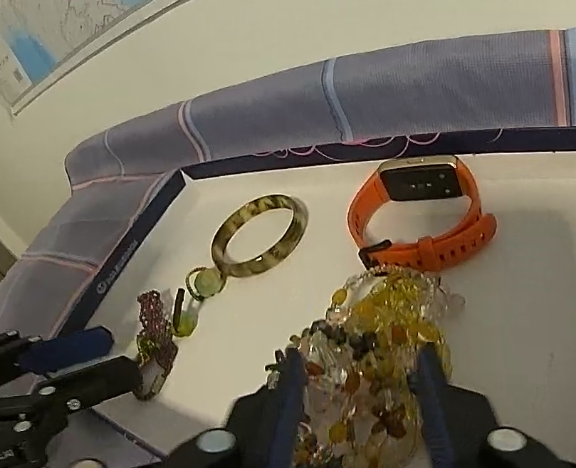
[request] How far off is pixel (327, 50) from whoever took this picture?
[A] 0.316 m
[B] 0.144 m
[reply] [A] 0.316 m
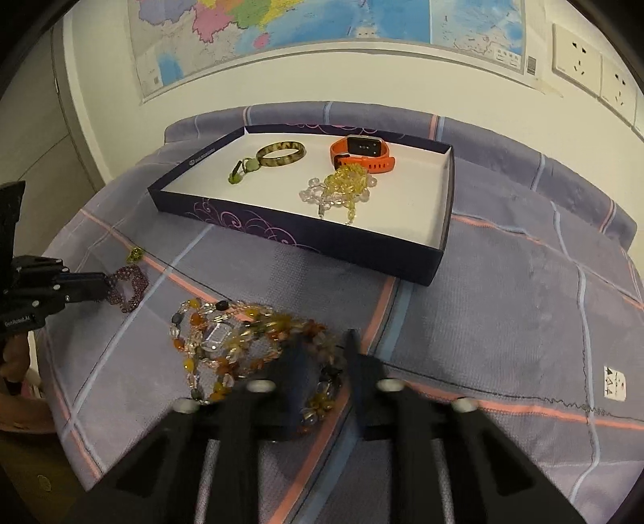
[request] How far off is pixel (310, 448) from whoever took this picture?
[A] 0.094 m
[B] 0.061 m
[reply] [A] 0.094 m
